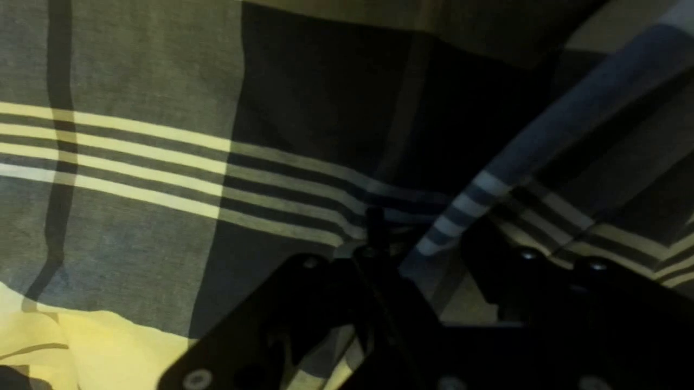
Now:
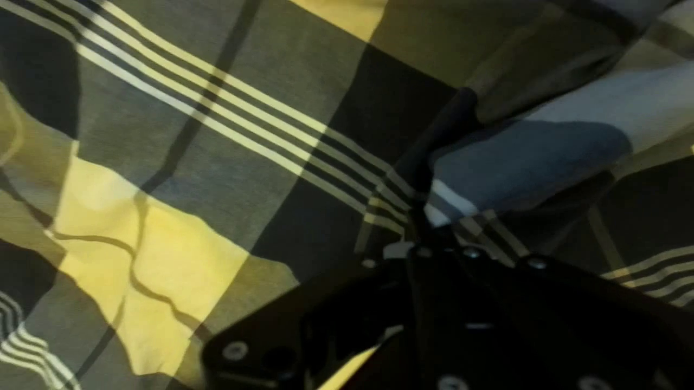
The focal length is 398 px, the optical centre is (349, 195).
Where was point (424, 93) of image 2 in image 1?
[349, 48]
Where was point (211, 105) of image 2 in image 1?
[75, 158]
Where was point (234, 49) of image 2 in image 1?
[65, 74]
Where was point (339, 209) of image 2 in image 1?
[286, 248]
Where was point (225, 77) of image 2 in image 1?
[73, 116]
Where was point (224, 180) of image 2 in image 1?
[127, 252]
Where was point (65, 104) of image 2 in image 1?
out of view
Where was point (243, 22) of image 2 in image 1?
[63, 31]
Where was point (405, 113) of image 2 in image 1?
[331, 86]
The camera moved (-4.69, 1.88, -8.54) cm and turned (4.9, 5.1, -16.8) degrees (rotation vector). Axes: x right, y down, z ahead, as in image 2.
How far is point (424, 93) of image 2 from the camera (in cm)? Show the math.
Match in image 1: (349, 48)
Lens distortion: small
Without the rotation = (349, 48) rotated by (-4.9, -5.1, 16.8) degrees = (351, 86)
Disparity in x = 351 - 424 = -73 px
Pixels from centre = 351 - 349 = 2 px
Depth = (focal length * move right - pixels from centre * move ahead) / disparity = (398 * (-4.69) - 2 * (-8.54)) / (-73) = (-1866.62 - (-17.08)) / (-73) = -1849.54 / (-73) = 25.3 cm
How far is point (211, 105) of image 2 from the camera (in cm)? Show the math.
Match in image 1: (75, 158)
Lens distortion: small
Without the rotation = (75, 158) rotated by (-4.9, -5.1, 16.8) degrees = (43, 103)
Disparity in x = 43 - 211 = -168 px
Pixels from centre = 43 - 349 = -306 px
Depth = (focal length * move right - pixels from centre * move ahead) / disparity = (398 * (-4.69) - (-306) * (-8.54)) / (-168) = (-1866.62 - 2613.24) / (-168) = -4479.86 / (-168) = 26.7 cm
